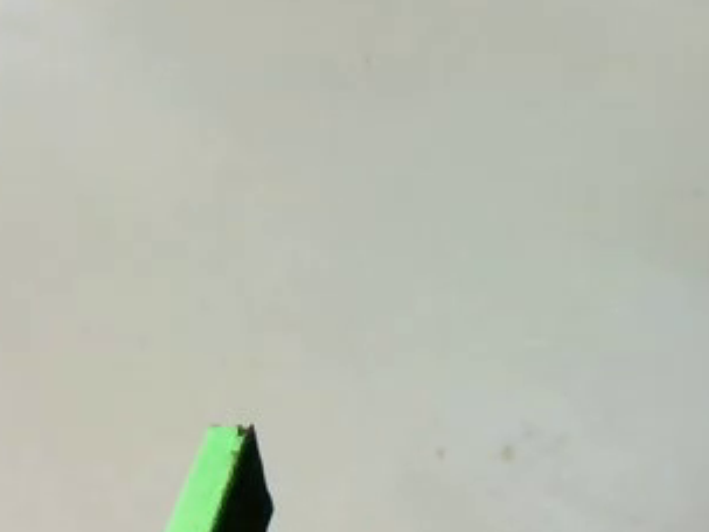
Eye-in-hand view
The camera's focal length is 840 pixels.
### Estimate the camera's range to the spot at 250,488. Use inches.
~5.2 inches

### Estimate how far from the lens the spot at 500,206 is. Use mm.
~341 millimetres

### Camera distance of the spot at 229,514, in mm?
~120 millimetres

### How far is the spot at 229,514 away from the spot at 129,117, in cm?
~35.7 centimetres

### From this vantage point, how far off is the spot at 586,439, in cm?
~29.7 centimetres

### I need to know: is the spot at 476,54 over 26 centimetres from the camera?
yes

